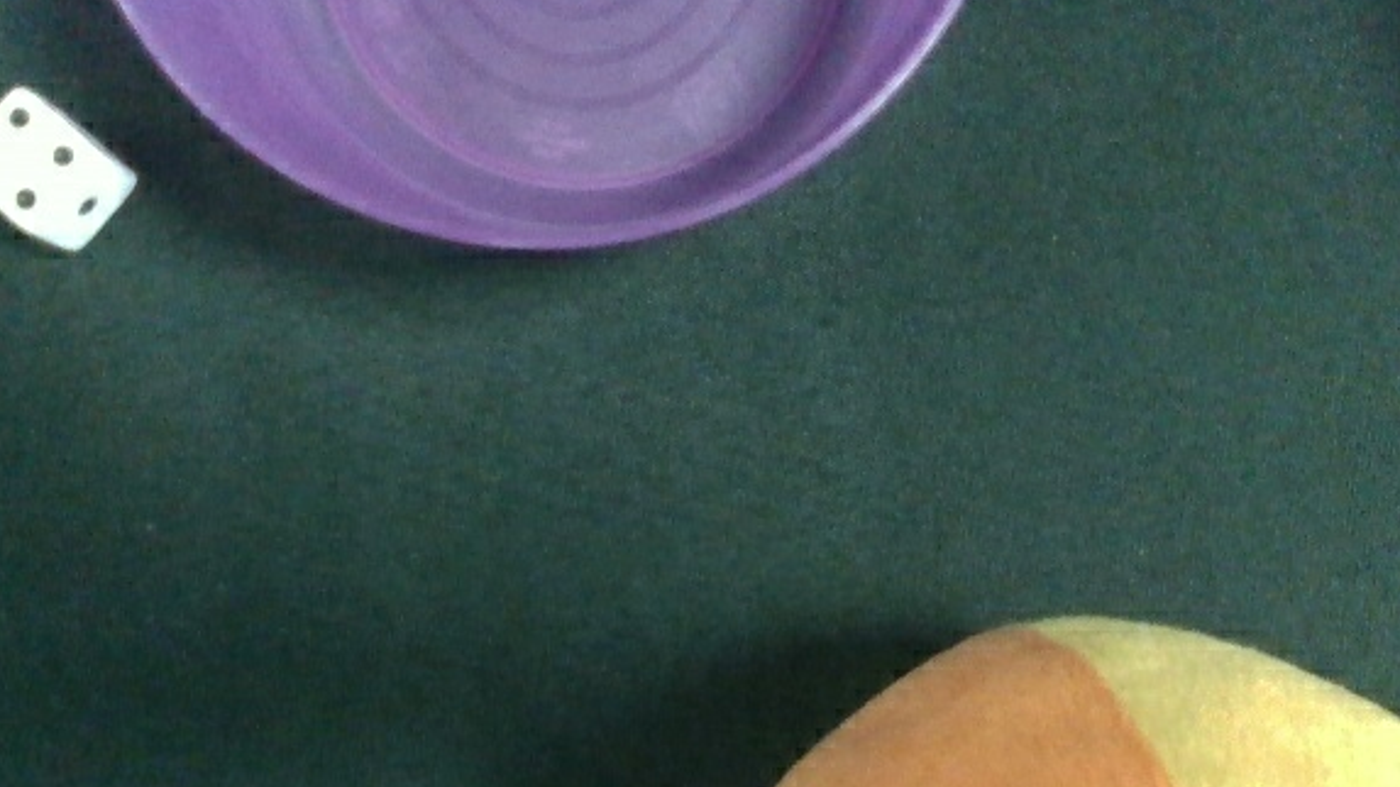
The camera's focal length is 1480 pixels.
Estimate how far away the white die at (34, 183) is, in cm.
21.5
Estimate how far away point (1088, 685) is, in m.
0.159
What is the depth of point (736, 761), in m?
0.228
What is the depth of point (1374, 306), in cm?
22.8
